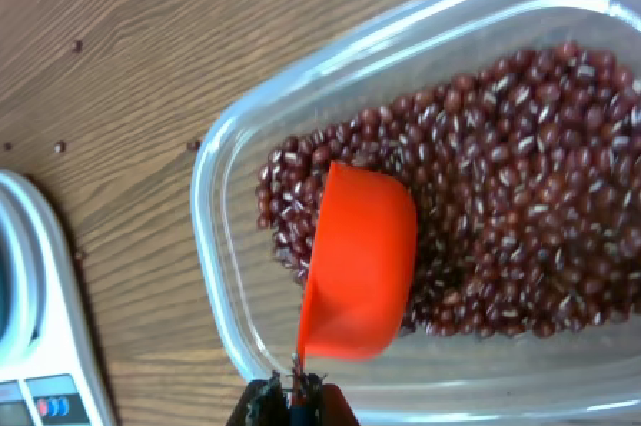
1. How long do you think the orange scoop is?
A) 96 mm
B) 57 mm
B
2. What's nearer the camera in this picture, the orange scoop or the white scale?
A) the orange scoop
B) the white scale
A
